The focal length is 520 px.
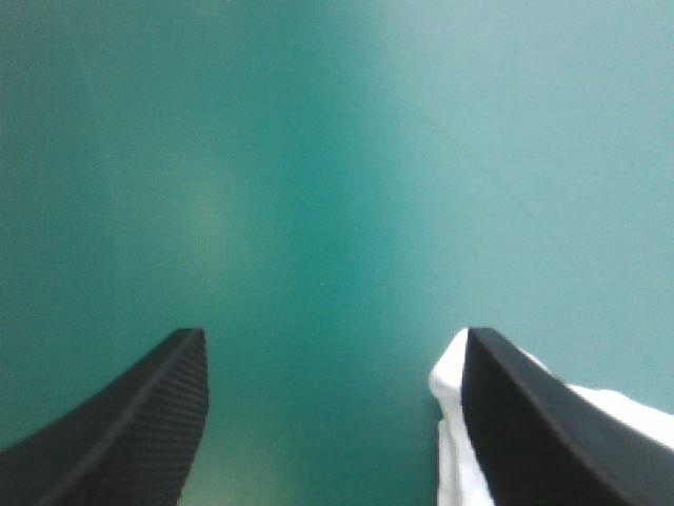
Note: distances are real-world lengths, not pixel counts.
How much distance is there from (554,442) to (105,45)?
37.6 centimetres

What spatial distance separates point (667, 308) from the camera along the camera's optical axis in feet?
0.752

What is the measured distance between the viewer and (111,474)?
0.072 metres

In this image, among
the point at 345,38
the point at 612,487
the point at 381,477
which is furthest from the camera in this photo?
the point at 345,38

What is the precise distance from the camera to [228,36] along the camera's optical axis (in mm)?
343

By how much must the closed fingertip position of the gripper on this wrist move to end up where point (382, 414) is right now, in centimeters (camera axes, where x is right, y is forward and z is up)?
(2.1, 11.6, -5.3)

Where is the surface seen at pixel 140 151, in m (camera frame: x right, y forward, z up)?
(-0.117, 0.320, 0.046)

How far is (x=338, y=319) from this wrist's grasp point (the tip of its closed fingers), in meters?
0.137

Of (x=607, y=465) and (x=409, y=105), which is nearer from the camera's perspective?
(x=607, y=465)

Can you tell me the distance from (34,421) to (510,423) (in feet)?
0.853

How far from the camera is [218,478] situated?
9.40 inches

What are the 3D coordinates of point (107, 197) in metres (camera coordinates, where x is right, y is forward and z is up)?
(-0.134, 0.311, 0.017)

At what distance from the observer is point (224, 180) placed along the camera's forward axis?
30.0 cm

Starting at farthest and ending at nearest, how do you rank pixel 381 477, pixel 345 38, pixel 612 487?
pixel 345 38
pixel 381 477
pixel 612 487

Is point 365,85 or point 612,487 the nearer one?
point 612,487

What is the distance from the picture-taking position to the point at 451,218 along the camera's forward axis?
0.867 feet

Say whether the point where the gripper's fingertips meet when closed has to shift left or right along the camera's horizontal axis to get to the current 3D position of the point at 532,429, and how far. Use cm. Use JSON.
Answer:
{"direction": "right", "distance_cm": 3.0}

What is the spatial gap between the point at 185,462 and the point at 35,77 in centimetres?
34.6

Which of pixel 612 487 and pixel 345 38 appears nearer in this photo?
pixel 612 487

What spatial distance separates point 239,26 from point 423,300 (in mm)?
218

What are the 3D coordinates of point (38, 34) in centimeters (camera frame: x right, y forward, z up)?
(-21.2, 38.0, 13.9)

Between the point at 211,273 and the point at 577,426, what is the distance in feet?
0.741

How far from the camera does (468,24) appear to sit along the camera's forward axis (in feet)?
1.013

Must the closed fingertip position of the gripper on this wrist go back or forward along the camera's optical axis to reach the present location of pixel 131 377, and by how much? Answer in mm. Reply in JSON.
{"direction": "back", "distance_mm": 28}

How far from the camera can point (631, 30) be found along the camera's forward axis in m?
0.285

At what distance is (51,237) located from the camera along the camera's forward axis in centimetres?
30.8

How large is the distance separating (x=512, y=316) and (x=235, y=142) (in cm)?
18.1
